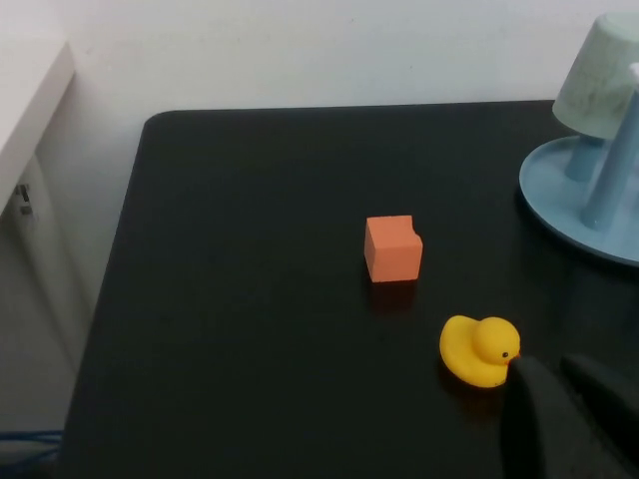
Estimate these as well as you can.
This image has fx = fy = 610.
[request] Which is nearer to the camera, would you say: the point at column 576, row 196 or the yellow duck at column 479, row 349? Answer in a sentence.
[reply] The nearer to the camera, of the point at column 576, row 196 and the yellow duck at column 479, row 349, is the yellow duck at column 479, row 349.
